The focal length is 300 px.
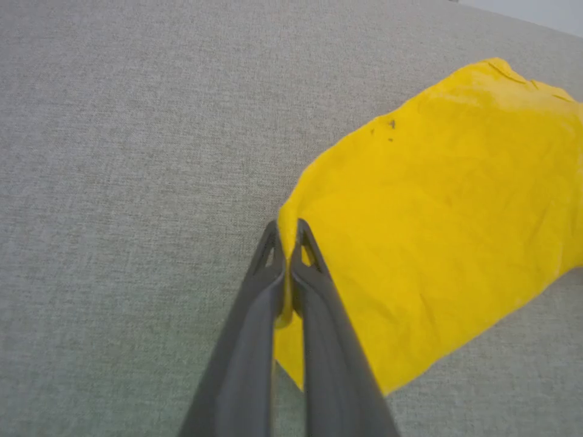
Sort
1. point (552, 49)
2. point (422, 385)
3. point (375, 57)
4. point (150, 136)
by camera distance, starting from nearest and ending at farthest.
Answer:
1. point (422, 385)
2. point (150, 136)
3. point (375, 57)
4. point (552, 49)

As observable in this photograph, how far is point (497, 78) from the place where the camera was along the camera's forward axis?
7.23 inches

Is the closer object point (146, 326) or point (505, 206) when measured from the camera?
point (146, 326)

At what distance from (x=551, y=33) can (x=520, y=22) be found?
3.7 cm

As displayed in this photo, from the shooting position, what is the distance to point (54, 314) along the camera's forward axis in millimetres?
110

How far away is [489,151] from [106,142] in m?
0.20

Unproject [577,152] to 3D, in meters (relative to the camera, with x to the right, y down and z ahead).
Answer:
(0.143, -0.033, 0.147)

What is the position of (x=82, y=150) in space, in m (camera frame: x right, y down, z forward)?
(-0.103, -0.034, 0.139)

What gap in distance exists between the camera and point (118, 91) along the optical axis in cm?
15.8

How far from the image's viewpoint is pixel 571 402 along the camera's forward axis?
0.14 m

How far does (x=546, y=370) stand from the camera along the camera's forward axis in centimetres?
13.8

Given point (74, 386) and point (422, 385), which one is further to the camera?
point (422, 385)

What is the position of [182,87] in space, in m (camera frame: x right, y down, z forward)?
(-0.063, -0.076, 0.166)

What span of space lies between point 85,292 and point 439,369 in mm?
151

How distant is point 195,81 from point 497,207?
0.581 feet

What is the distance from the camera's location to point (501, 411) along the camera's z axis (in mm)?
129

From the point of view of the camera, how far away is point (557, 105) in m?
0.16

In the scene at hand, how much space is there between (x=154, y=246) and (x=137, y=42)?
14.2cm

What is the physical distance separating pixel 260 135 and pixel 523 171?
0.14m

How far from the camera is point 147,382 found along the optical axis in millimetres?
109

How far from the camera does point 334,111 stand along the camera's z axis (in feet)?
0.58

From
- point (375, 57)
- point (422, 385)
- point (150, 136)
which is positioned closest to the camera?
point (422, 385)

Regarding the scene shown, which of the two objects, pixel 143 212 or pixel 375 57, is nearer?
pixel 143 212
